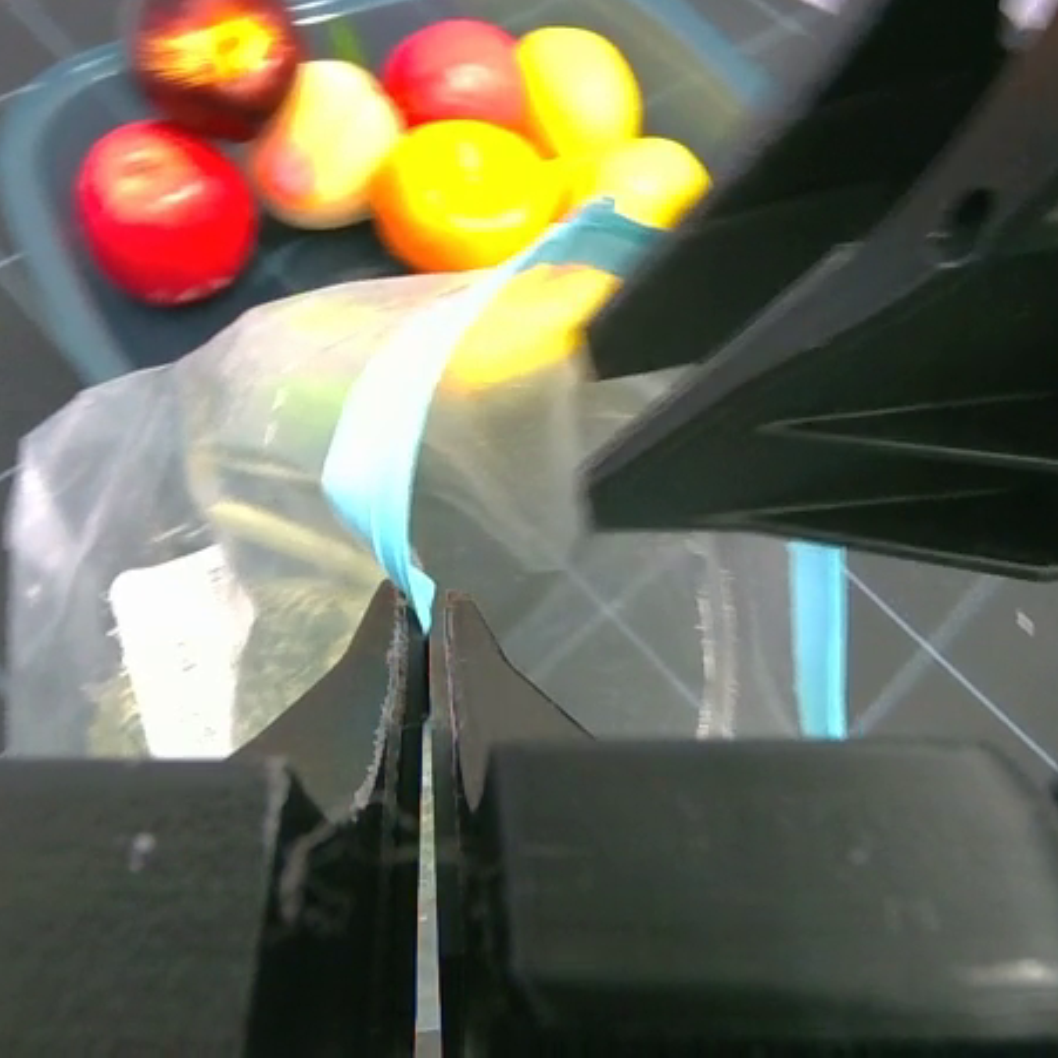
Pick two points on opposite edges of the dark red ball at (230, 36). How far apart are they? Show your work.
Physical span ≈ 6.8 cm
Endpoints: (137, 84), (286, 9)
Apparent span = √((286 - 137)² + (84 - 9)²) = 167 px
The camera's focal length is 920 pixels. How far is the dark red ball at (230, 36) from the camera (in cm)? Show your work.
Depth = focal length · physical span / apparent span = 920 · 6.8 / 167 = 37.5 cm
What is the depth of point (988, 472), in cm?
14.3
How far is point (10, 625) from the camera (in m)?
0.367
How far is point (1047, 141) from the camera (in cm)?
9.7
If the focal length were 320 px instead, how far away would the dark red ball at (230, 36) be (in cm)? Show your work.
Depth = focal length · physical span / apparent span = 320 · 6.8 / 167 = 13.0 cm
